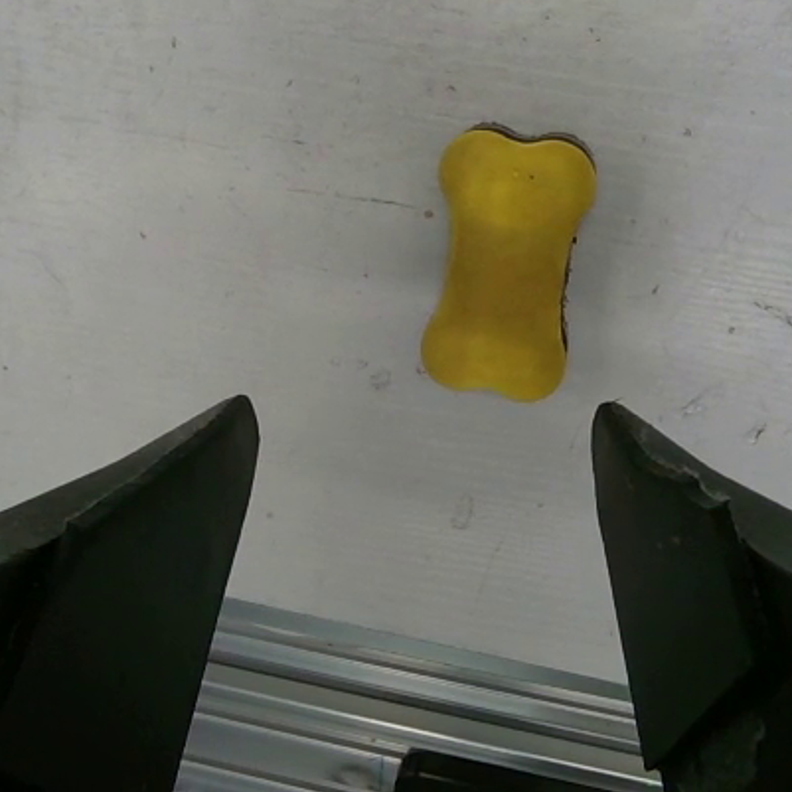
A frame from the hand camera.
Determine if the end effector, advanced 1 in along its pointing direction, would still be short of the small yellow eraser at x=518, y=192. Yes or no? yes
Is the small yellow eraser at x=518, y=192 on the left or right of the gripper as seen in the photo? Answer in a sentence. In this image, the small yellow eraser at x=518, y=192 sits on the gripper's right.
